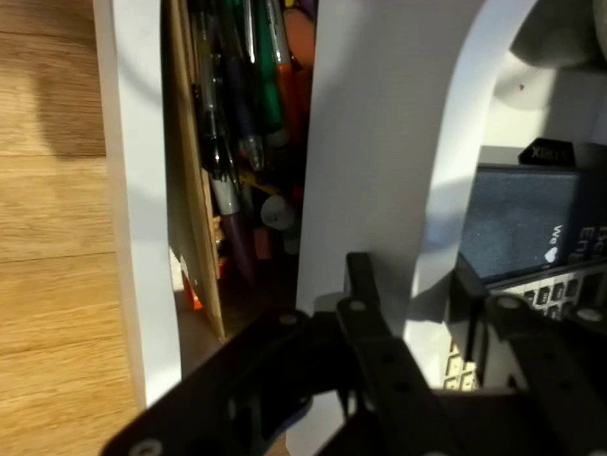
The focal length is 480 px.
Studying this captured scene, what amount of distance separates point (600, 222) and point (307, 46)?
0.189 metres

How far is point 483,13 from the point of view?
11.5 centimetres

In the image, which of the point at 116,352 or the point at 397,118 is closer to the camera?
the point at 397,118

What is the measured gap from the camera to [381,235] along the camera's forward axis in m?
0.154

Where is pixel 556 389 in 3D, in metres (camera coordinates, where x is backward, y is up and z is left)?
(-0.086, -0.030, -0.047)

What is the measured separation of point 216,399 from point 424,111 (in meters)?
0.092

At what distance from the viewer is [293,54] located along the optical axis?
0.286m

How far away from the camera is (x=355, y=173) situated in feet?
0.538

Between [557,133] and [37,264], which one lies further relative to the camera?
[37,264]

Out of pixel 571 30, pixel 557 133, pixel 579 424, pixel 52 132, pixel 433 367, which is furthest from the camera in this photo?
pixel 52 132

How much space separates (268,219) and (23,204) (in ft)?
1.493

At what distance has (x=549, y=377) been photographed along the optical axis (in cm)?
8.9

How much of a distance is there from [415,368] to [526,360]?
23 mm

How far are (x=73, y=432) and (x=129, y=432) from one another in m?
0.793

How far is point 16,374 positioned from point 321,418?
0.635 metres

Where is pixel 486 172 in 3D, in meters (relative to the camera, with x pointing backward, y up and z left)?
(-0.205, 0.024, -0.080)

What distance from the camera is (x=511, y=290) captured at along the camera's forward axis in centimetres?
22.0

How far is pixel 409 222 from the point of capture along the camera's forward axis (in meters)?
0.141

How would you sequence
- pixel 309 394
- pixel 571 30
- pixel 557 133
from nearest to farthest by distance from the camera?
pixel 309 394 → pixel 571 30 → pixel 557 133

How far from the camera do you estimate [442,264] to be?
0.470 ft

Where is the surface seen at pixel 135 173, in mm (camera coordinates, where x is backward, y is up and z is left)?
(-203, 23, 71)

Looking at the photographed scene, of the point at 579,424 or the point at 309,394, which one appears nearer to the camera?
the point at 579,424

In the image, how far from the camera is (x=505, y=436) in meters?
0.083
